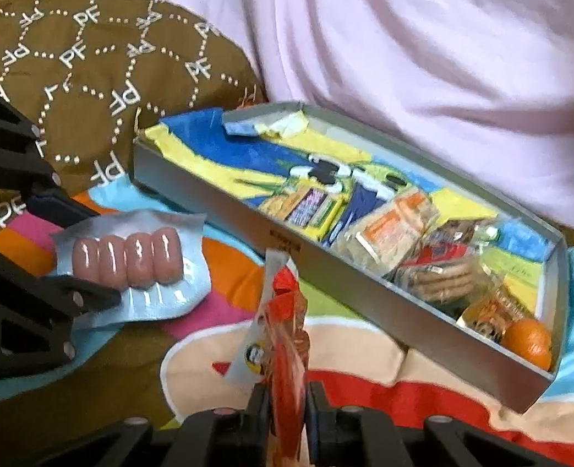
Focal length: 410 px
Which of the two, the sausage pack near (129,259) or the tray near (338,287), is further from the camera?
the tray
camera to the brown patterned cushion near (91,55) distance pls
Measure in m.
~0.366 m
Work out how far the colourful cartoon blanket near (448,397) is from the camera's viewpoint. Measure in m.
~0.197 m
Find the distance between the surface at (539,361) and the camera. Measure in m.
~0.187 m
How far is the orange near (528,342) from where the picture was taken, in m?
~0.194 m
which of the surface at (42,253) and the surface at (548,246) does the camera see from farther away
the surface at (548,246)
